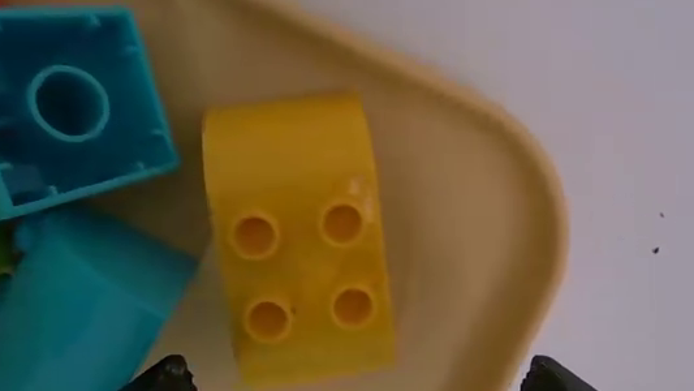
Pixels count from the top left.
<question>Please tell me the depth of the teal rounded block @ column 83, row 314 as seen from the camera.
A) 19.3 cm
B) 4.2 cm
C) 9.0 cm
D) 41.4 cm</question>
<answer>C)</answer>
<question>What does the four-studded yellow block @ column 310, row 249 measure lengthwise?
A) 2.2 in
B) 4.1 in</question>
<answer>A)</answer>
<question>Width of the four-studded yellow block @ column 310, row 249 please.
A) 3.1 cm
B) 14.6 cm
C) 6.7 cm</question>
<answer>A)</answer>
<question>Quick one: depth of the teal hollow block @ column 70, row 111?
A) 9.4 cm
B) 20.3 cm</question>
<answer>A)</answer>
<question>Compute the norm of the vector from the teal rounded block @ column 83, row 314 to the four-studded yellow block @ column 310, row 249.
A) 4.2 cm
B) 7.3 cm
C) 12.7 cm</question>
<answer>A)</answer>
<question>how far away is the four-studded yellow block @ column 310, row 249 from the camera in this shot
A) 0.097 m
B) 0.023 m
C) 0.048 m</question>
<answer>A)</answer>
